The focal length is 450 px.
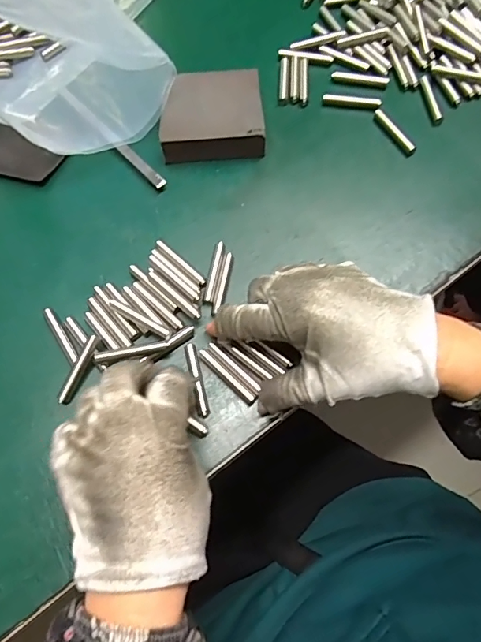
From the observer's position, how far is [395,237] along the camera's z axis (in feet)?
1.120

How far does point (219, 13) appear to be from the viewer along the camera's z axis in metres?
0.426

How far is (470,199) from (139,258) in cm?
26.2

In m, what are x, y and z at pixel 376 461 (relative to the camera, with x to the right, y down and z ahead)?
(0.157, 0.162, 0.524)

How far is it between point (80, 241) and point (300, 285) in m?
0.182

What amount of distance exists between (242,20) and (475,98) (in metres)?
0.222

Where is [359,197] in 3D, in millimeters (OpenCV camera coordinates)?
(93, -97, 356)

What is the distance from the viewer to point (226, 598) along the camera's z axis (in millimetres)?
402

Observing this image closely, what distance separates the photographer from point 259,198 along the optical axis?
0.356 metres

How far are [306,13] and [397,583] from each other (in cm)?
47.8

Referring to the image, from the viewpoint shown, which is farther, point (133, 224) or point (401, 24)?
point (401, 24)

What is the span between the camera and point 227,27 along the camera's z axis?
1.380ft

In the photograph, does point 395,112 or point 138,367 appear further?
point 395,112

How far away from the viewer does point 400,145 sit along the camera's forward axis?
371mm

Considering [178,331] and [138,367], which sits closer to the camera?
[138,367]

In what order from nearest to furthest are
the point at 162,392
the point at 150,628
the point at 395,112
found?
the point at 150,628, the point at 162,392, the point at 395,112

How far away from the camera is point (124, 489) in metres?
0.221

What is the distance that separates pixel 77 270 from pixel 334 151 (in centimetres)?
22.7

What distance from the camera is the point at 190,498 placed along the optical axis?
0.750 feet

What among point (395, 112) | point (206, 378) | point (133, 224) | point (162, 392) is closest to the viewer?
point (162, 392)

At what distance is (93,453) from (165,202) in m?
0.203

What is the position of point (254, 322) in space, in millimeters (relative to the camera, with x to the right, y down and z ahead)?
(8, 1, 272)

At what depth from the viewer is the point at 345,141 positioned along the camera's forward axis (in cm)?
37.8
